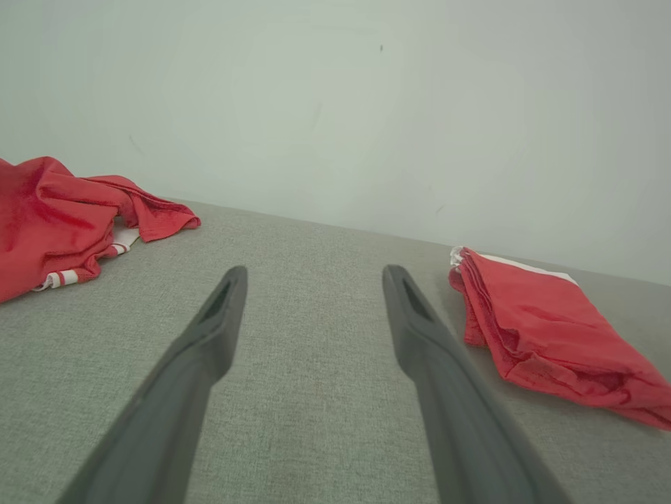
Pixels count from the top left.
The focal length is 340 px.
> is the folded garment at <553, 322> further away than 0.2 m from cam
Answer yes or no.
Yes
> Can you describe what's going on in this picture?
Two dark gripper fingers reach in from the bottom edge over a grey surface, with a pale, plain wall behind it. A crumpled red cloth with white parts lies on the left, and a more neatly folded red and white cloth lies on the right. Nothing is held between the fingers.
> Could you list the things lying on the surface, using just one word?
Cloths
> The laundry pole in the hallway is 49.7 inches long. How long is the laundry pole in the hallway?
49.7 inches
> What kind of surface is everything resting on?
A grey, fabric-like surface
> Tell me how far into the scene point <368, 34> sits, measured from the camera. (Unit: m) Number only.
0.549
